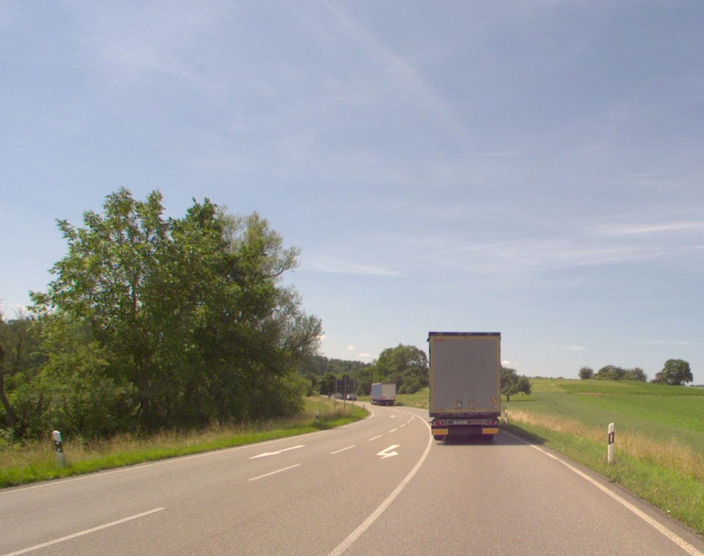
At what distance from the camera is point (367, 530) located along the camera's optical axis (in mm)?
6882

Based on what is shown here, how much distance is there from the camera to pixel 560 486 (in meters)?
9.43

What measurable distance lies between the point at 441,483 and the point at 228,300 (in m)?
24.7

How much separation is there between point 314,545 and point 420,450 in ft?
40.5

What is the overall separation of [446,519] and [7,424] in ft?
73.0

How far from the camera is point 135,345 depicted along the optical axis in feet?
106

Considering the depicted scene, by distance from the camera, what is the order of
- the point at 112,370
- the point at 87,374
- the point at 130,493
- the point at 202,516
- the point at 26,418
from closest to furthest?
1. the point at 202,516
2. the point at 130,493
3. the point at 26,418
4. the point at 87,374
5. the point at 112,370

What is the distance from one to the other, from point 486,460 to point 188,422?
22.4 metres

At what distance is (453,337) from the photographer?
2010 centimetres

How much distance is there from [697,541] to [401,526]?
3515 mm

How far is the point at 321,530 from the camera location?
7.03m

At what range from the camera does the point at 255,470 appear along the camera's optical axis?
13994 millimetres

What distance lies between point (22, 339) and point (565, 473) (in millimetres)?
23592

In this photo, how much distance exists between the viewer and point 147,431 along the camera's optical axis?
106 feet

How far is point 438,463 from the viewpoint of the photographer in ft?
46.2

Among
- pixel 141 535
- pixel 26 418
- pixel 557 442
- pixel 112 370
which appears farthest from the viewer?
pixel 112 370

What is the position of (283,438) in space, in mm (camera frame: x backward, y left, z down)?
(-26364, 2846, 6870)

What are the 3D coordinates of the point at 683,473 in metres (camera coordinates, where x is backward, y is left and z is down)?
(-10.22, -6.60, 3.76)

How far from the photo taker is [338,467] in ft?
45.8

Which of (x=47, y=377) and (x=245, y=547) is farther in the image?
(x=47, y=377)

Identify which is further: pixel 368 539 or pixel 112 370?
pixel 112 370

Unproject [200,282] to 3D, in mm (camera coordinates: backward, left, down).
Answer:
(-34238, 7350, 496)

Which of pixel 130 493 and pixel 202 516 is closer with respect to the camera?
pixel 202 516
